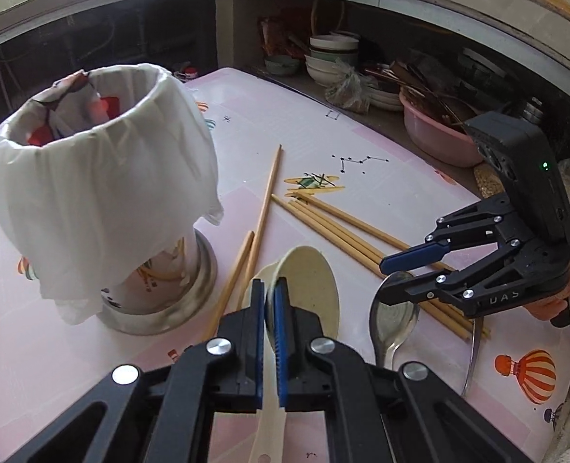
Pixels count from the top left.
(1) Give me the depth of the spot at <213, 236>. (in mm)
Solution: about 273mm
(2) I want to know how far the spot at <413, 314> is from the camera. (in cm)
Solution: about 21.2cm
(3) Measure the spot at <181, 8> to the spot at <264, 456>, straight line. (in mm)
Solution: about 1543mm
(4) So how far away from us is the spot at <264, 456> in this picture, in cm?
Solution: about 15.3cm
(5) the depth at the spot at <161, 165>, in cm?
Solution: about 12.3cm
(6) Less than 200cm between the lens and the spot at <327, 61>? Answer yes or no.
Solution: yes
